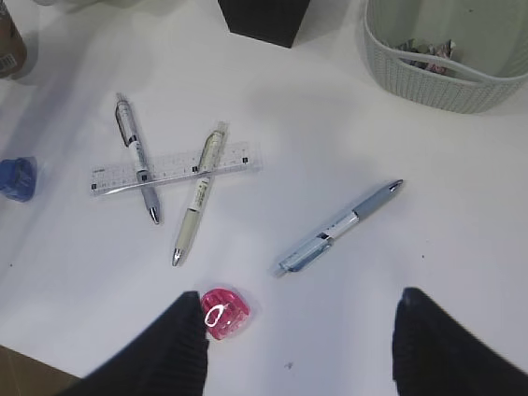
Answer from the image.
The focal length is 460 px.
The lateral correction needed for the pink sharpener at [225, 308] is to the left.
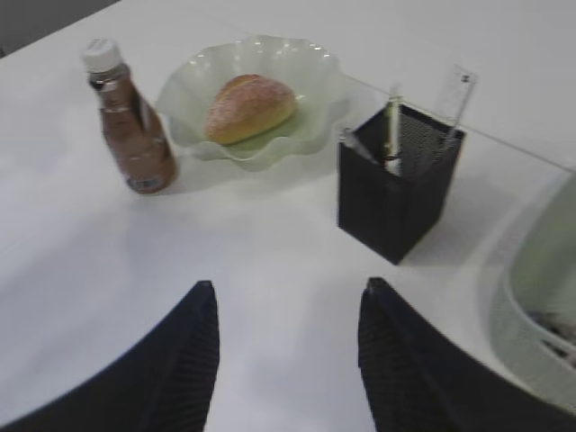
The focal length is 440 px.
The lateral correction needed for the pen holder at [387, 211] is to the right.
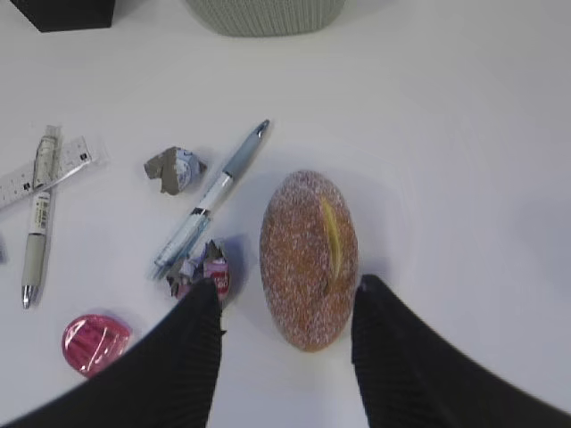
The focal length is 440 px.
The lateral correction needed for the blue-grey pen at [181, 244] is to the left.
